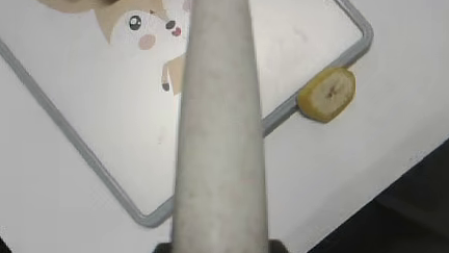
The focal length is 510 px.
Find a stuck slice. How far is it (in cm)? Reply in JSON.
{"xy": [325, 96], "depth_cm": 36.4}
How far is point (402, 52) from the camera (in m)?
0.372
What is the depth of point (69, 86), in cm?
39.2
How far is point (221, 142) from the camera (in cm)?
9.0
